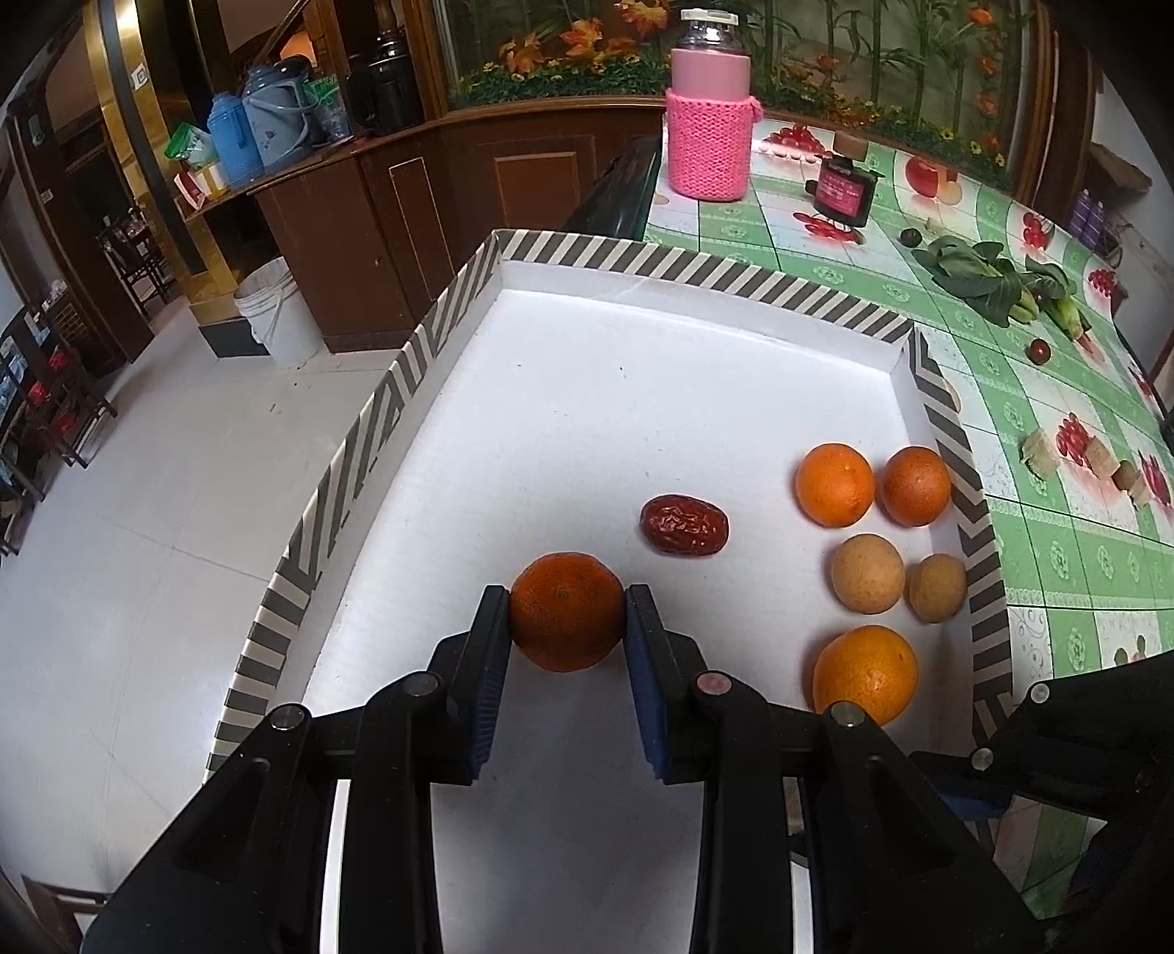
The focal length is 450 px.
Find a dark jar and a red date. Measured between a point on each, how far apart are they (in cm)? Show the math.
Dark jar: pixel (845, 190), depth ≈ 28.7 cm
Red date: pixel (679, 525), depth ≈ 13.6 cm
Difference in the image plane ≈ 35.3 cm
Depth difference = 28.7 - 13.6 = 15.1 cm
Straight-line distance = √(difference in the image plane² + depth difference²) = √(35.3² + 15.1²) = 38.4 cm
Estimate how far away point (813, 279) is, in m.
0.254
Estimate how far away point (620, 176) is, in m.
0.372
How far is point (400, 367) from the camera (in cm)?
14.7
